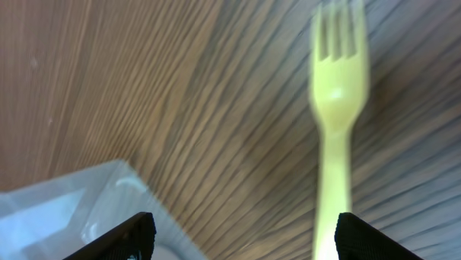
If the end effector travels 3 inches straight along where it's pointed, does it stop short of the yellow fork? no
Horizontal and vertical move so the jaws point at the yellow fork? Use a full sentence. The sideways and vertical offset from the gripper's axis to the yellow fork is 1.9 inches right and 1.5 inches up.
